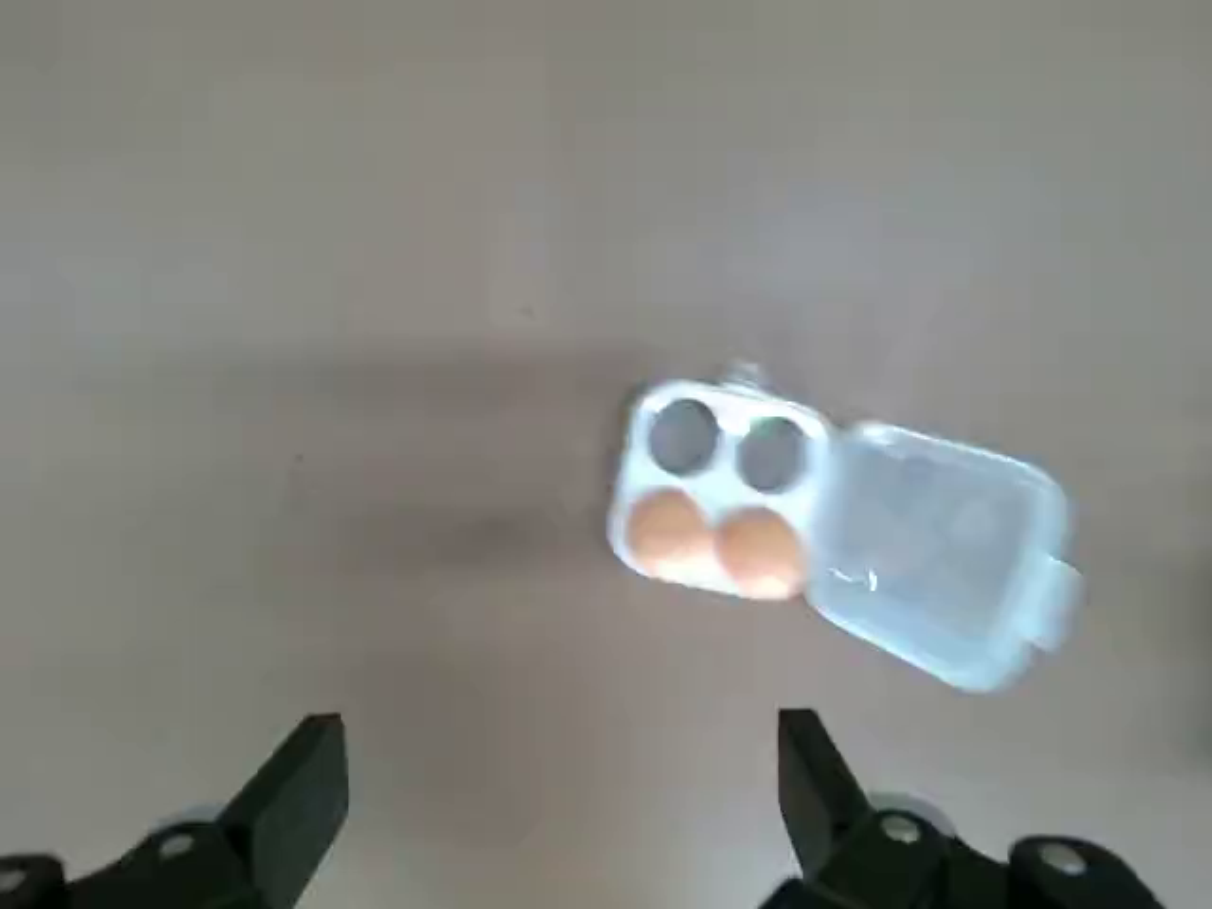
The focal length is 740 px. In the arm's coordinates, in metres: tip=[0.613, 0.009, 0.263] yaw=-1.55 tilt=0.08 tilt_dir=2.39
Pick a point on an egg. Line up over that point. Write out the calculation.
Egg: pixel (760, 550)
Spot straight below the gripper: (618, 487)
Error right in the picture ≈ 0.070 m
Error up in the picture ≈ -0.027 m
Picture right, in the arm's axes = (cos(yaw), sin(yaw)) = (cos(-1.55), sin(-1.55)) = (0.021, -1.000)
Picture up, in the arm's axes = (-sin(yaw), cos(yaw)) = (1.000, 0.021)
Move = error right * picture right + error up * picture up = 0.070 * (0.021, -1.000) + (-0.027) * (1.000, 0.021) = (-0.026, -0.071) m
New position = tip + move = (0.613, 0.009) + (-0.026, -0.071) = (0.587, -0.062) m
Length of the move = sqrt((-0.026)^2 + (-0.071)^2) = 0.076 m
Lined up already (within 0.02 m)? 0.076 >= 0.02, so no
